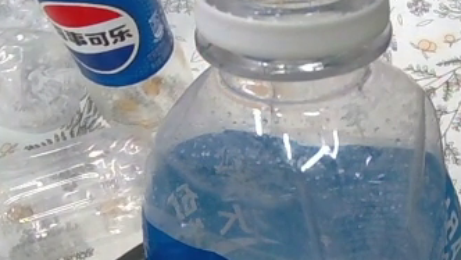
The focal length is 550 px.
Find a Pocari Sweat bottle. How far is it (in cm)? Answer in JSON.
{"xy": [306, 225], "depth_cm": 9.0}
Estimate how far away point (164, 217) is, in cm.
9.8
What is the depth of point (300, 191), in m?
0.088
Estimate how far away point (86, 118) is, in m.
0.379
